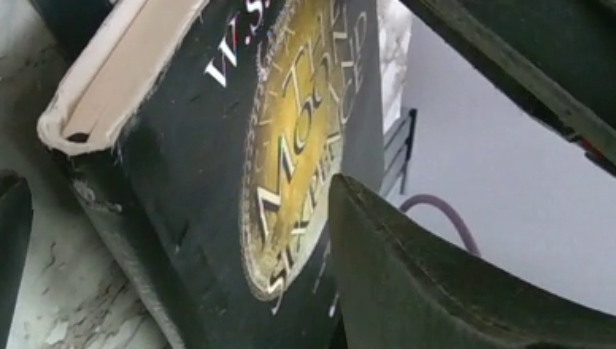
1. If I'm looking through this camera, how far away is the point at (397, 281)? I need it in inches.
approximately 3.9 in
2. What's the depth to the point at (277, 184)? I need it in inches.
approximately 7.4 in
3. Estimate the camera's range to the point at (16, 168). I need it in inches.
approximately 5.7 in
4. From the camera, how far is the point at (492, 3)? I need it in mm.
approximately 160 mm
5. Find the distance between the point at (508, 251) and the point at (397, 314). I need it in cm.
approximately 62.4 cm
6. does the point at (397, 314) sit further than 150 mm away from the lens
no
